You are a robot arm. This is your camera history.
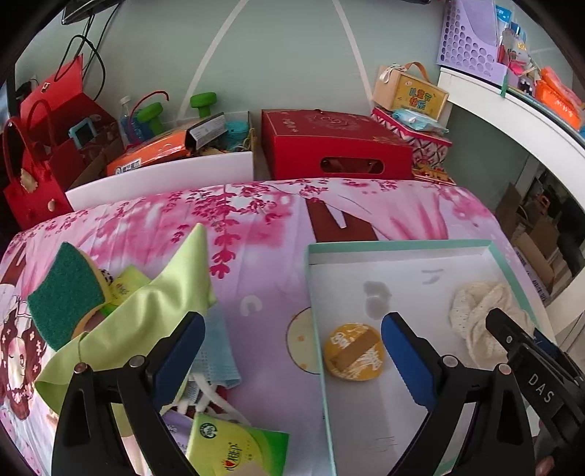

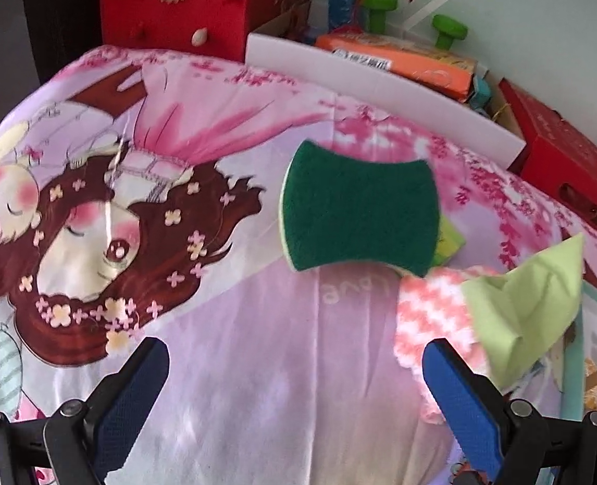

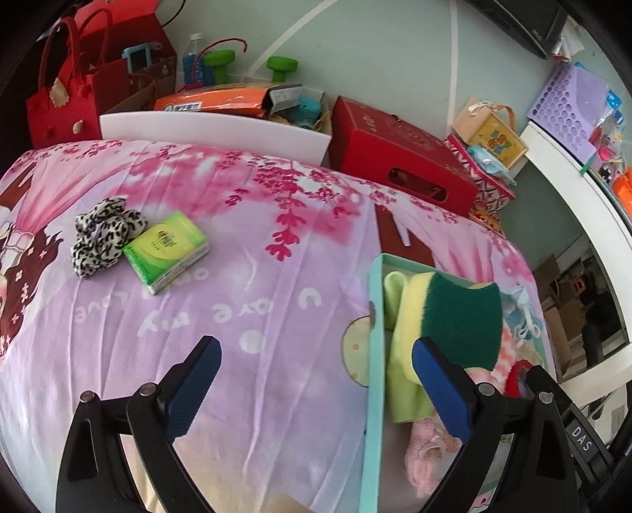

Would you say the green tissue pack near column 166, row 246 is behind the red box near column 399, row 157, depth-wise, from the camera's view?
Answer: No
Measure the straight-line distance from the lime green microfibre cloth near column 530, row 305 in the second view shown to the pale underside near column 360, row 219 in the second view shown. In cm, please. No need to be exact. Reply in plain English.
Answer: Somewhere around 12 cm.
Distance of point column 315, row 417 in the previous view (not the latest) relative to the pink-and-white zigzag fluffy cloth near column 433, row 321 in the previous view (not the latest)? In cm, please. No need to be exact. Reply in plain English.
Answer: Estimated: 9 cm.
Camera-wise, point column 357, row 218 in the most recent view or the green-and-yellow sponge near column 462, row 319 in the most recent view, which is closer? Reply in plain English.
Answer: Looks like the green-and-yellow sponge near column 462, row 319 in the most recent view.
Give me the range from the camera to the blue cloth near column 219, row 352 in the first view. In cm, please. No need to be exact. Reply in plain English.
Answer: 14 cm, roughly.
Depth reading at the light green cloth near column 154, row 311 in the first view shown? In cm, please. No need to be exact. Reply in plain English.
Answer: Maybe 12 cm.
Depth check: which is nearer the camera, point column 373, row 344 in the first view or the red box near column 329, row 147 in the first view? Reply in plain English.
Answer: Looks like point column 373, row 344 in the first view.
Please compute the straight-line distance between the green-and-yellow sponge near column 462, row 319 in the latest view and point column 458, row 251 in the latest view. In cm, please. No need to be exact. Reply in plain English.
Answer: Around 21 cm.
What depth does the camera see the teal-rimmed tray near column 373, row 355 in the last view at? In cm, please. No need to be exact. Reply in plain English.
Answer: It's roughly 18 cm from the lens.
